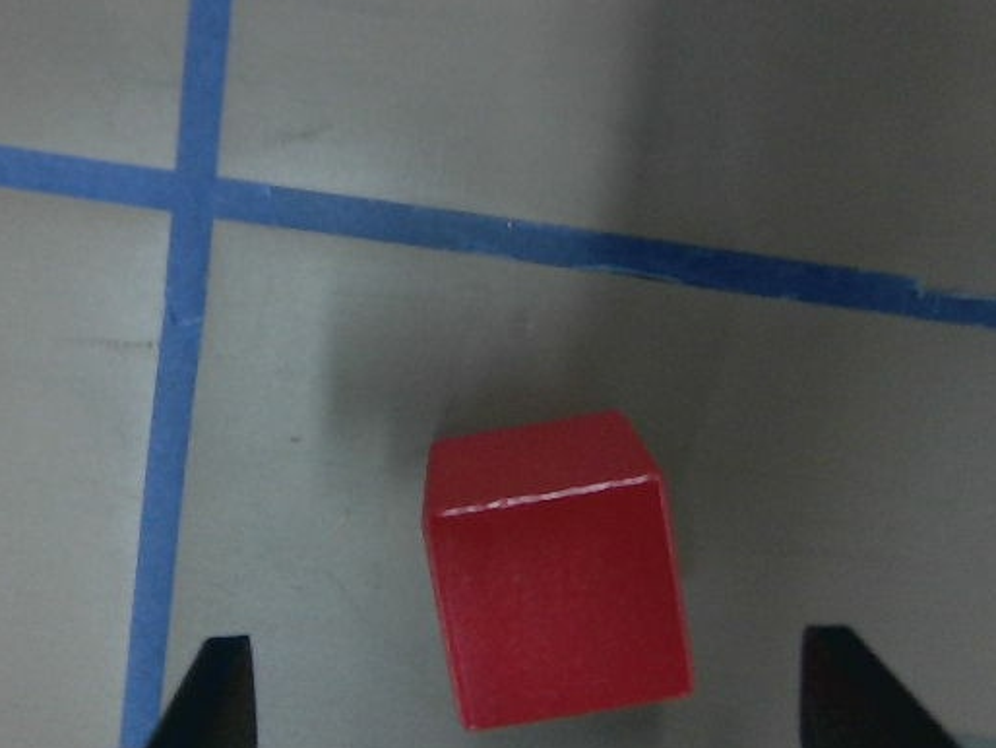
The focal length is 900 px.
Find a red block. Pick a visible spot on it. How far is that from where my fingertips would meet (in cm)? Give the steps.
Where the fingertips would meet: at (520, 651), depth ≈ 16.0 cm
Red block: at (547, 518), depth ≈ 17.7 cm
Ahead = object depth − fingertip depth = 17.7 − 16.0 = 1.7 cm
Right of the fingertips ≈ 0.7 cm
Down from the fingertips ≈ -2.0 cm
Distance = √(ahead² + right² + down²) = √(1.7² + 0.7² + (-2.0)²) = 2.7 cm
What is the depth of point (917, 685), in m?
0.234
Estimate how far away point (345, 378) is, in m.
0.222
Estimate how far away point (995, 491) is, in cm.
22.4
